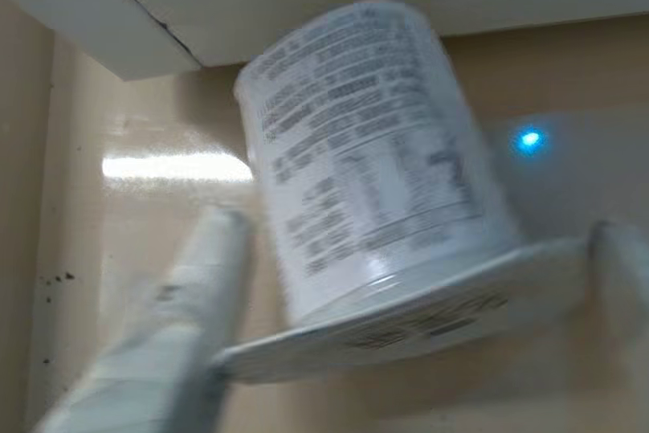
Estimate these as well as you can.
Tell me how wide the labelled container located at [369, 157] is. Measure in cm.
I'd say 4.5 cm.
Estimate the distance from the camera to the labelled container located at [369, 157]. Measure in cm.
The depth is 9.3 cm.
